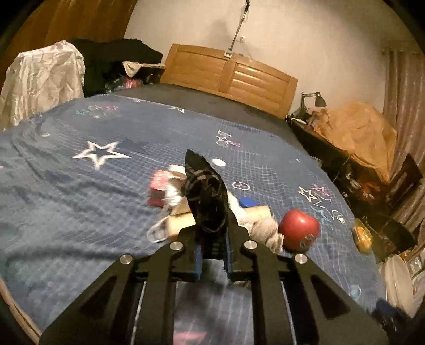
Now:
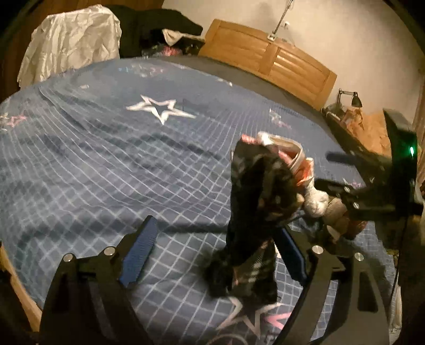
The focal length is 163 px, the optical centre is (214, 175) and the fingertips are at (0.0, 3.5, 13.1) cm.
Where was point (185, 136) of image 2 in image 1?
[112, 179]
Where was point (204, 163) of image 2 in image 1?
[123, 202]
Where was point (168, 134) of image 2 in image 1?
[96, 180]
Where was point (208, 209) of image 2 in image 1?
[118, 240]
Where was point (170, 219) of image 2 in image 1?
[84, 248]
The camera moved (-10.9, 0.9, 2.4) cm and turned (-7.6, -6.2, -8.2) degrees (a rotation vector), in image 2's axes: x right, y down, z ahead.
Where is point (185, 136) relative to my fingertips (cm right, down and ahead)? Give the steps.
Same point in image 1: (112, 179)
Lens distortion: too large to triangulate
Estimated depth: about 25.1 cm
Right of the camera = (x - centre x) * depth / focal length = (185 - 214) * 25.1 / 163 = -4.5 cm
Down from the camera = (y - centre y) * depth / focal length = (136 - 175) * 25.1 / 163 = -6.0 cm
From the fingertips = (right, down, depth) - fingertips = (-4.5, -6.0, 25.1) - (0.0, 3.5, 13.1) = (-4.5, -9.5, 12.0) cm
Would the fingertips close on that exact spot? no
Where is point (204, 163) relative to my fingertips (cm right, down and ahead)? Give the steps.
Same point in image 1: (123, 202)
Lens distortion: too large to triangulate
Estimated depth: about 22.7 cm
Right of the camera = (x - centre x) * depth / focal length = (204 - 214) * 22.7 / 163 = -1.4 cm
Down from the camera = (y - centre y) * depth / focal length = (163 - 175) * 22.7 / 163 = -1.7 cm
From the fingertips = (right, down, depth) - fingertips = (-1.4, -1.7, 22.7) - (0.0, 3.5, 13.1) = (-1.4, -5.2, 9.6) cm
Would the fingertips close on that exact spot? no
